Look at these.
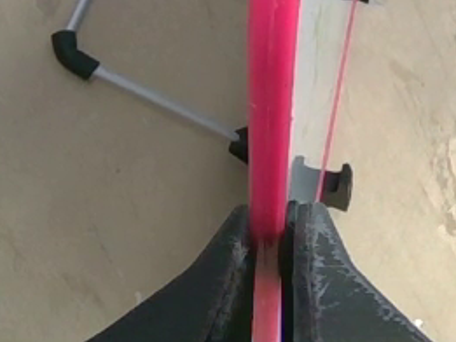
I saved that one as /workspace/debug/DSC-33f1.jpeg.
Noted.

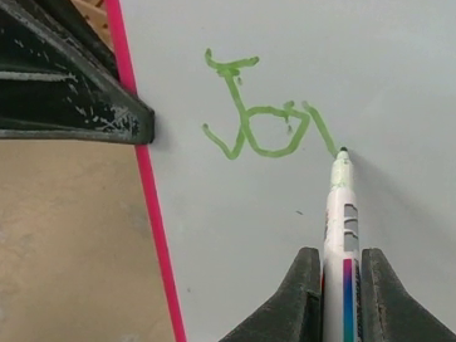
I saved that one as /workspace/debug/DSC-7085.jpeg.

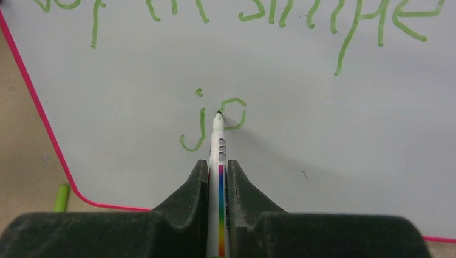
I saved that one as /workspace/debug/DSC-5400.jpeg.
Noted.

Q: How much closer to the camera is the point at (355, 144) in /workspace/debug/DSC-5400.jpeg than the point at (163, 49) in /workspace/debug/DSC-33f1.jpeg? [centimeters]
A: 18.3cm
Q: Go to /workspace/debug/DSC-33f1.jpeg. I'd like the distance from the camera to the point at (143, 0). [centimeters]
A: ~39.1cm
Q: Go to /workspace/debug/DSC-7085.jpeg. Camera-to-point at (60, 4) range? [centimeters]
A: ~23.3cm
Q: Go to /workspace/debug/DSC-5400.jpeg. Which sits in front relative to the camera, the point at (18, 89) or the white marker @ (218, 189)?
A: the white marker @ (218, 189)
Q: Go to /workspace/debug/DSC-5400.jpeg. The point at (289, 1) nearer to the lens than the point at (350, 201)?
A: yes
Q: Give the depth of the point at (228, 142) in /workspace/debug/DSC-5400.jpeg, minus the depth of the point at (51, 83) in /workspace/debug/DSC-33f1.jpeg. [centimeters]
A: -12.8cm
